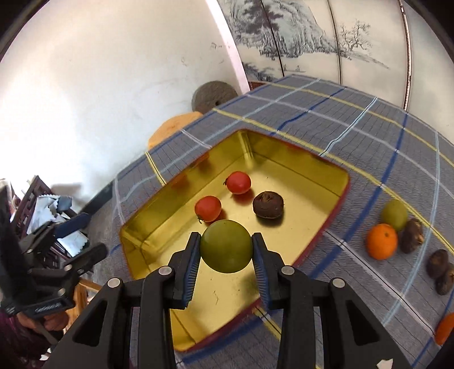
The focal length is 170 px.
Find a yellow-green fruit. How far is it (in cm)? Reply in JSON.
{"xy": [226, 242], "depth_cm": 10.1}
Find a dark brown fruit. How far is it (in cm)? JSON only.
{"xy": [268, 203], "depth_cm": 18.8}
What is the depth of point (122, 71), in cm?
97.3
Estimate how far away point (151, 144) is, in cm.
81.9
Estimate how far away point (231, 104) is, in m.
0.439
